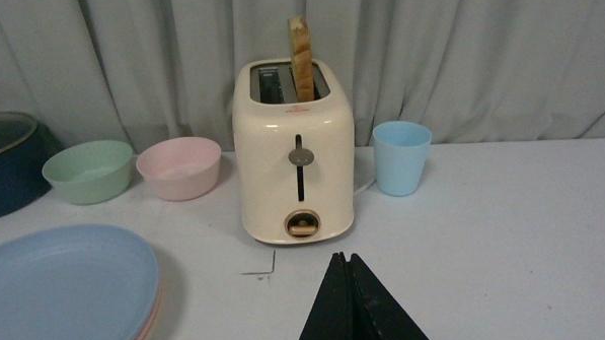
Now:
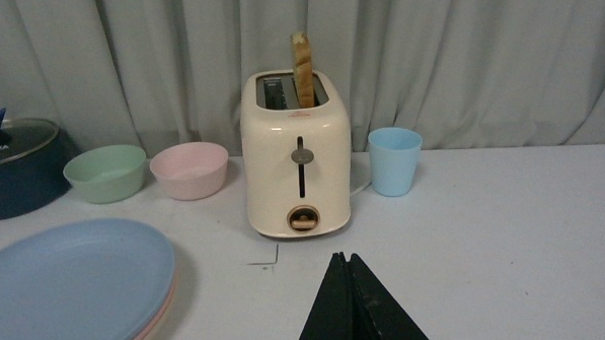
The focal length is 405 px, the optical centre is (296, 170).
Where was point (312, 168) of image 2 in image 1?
[312, 169]
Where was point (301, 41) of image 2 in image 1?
[299, 26]
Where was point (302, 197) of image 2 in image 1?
[301, 201]
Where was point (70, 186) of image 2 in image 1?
[50, 186]
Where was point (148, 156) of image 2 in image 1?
[135, 152]
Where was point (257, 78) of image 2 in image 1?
[252, 68]
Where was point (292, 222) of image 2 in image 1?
[290, 228]
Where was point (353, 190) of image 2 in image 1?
[356, 190]
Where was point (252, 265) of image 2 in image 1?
[247, 275]
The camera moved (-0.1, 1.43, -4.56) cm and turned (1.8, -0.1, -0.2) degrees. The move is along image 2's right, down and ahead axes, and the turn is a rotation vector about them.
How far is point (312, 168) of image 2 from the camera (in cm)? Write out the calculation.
Same point in image 1: (312, 169)
Lens distortion: small
Corrected for the turn = (312, 169) rotated by (-1.8, 0.1, 0.2) degrees = (313, 182)
Parallax in y = 182 - 168 = 14 px
Pixels from centre = 182 - 170 = 12 px
Depth = (focal length * move down - pixels from centre * move ahead) / parallax = (405 * 1.43 - 12 * (-4.56)) / 14 = (579.15 - (-54.72)) / 14 = 633.87 / 14 = 45.3 cm
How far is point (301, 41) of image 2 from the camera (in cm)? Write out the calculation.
Same point in image 1: (299, 26)
Lens distortion: small
Corrected for the turn = (299, 26) rotated by (-1.8, 0.1, 0.2) degrees = (300, 40)
Parallax in x = 300 - 301 = -1 px, too small to triangulate
Depth by eye ~ 48.5 cm
